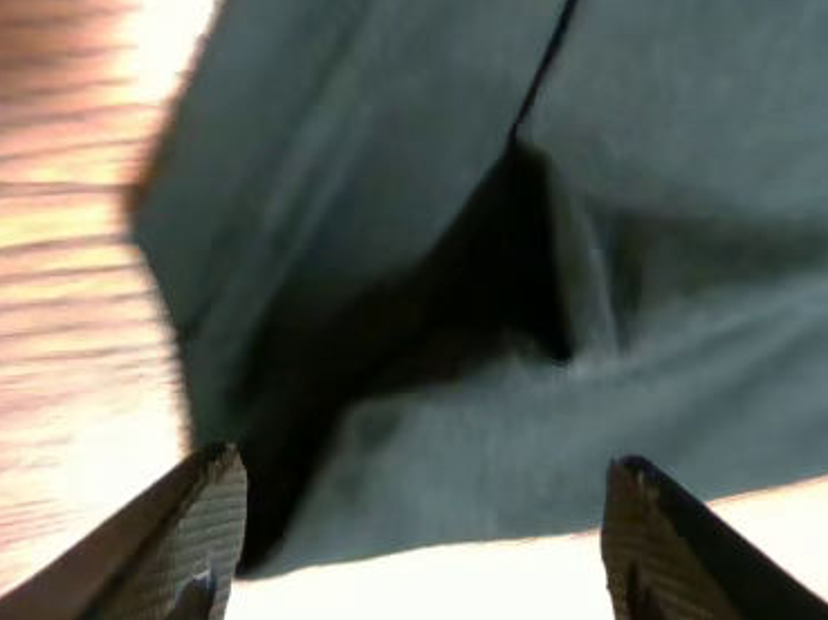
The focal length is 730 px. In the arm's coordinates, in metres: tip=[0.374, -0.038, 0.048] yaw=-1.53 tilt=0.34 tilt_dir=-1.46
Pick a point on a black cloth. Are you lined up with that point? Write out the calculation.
Black cloth: at (703, 219)
Where the gripper would land: (325, 271)
Gap right in the image ~ 0.094 m
Gap up in the image ~ -0.002 m
Image right, in the arm's axes = (cos(yaw), sin(yaw)) = (cos(-1.53), sin(-1.53)) = (0.041, -0.999)
Image up, in the arm's axes = (-sin(yaw), cos(yaw)) = (0.999, 0.041)
Move = gap right * image right + gap up * image up = 0.094 * (0.041, -0.999) + (-0.002) * (0.999, 0.041) = (0.002, -0.094) m
Goal = tip + move = (0.374, -0.038) + (0.002, -0.094) = (0.376, -0.132) m
Length of the move = sqrt(0.002**2 + (-0.094)**2) = 0.094 m
Lined up (within 0.02 m)? 0.094 >= 0.02, so no
